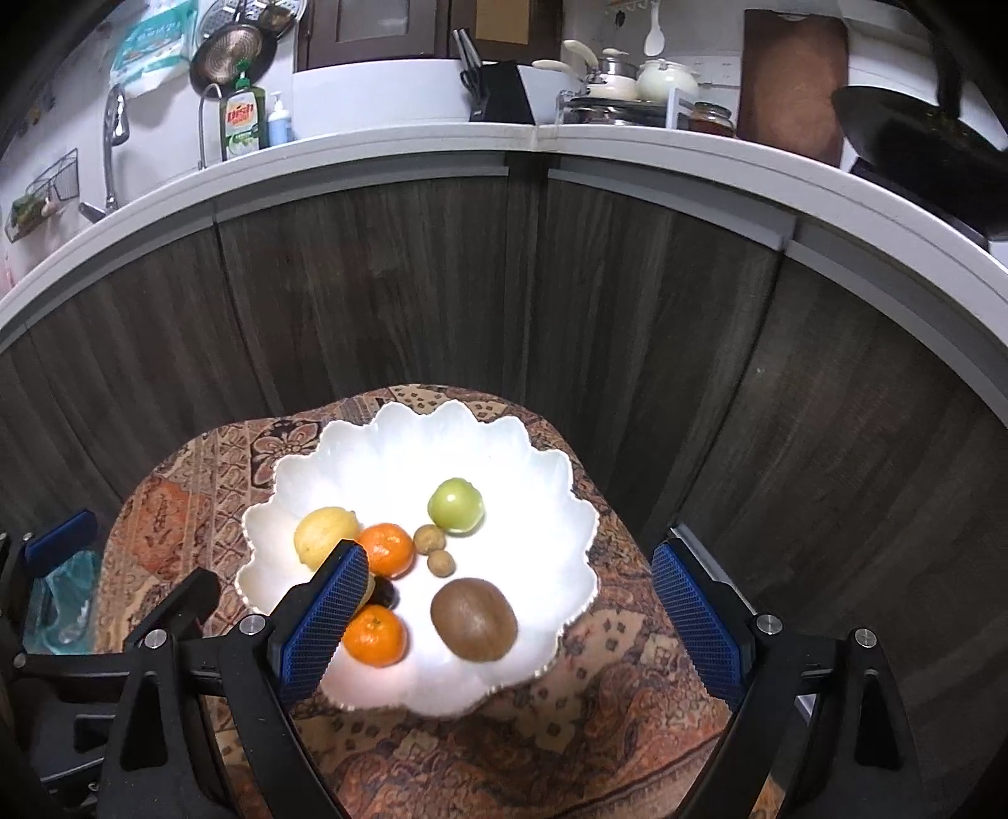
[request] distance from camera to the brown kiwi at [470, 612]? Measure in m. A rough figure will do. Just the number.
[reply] 0.24
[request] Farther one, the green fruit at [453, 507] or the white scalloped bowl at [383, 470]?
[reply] white scalloped bowl
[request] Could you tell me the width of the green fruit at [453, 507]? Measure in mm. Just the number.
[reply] 45
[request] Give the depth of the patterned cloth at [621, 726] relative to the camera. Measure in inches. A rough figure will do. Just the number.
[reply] 8
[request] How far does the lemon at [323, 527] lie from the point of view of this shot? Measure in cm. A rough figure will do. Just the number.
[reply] 27
